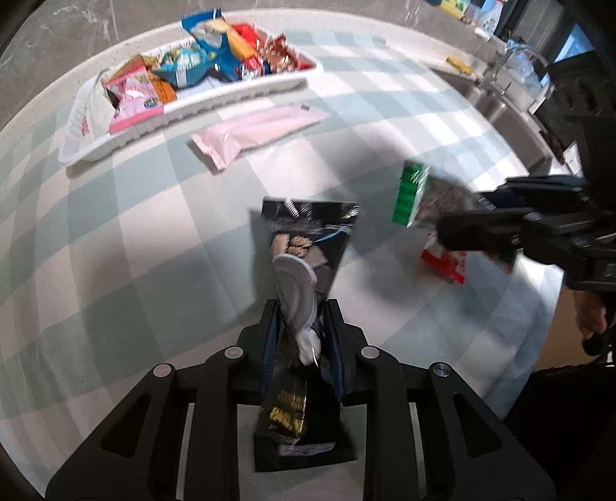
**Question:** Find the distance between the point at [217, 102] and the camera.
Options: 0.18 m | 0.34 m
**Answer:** 0.18 m

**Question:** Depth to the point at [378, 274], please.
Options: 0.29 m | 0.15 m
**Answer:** 0.15 m

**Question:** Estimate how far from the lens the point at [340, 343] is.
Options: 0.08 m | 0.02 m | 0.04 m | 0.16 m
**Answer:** 0.08 m

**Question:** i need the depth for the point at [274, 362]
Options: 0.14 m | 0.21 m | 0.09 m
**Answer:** 0.09 m

